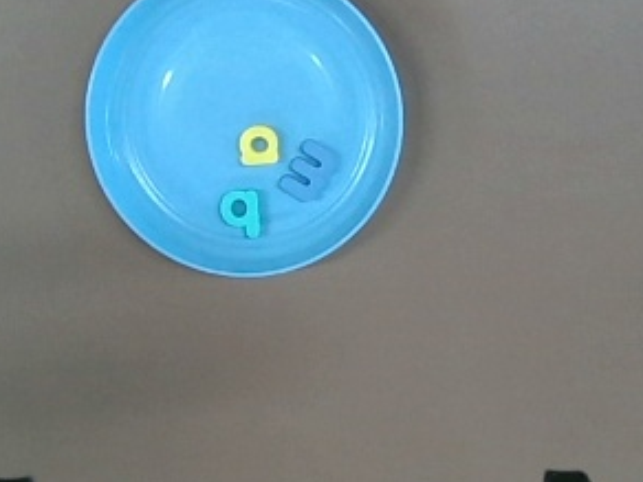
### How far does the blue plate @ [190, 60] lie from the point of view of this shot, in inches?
21.2

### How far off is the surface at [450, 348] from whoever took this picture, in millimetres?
582

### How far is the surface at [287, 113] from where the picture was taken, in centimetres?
54.5

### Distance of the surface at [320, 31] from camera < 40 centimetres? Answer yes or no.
no

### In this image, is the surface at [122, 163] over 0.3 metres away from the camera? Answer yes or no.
yes

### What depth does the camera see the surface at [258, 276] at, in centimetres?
57.4

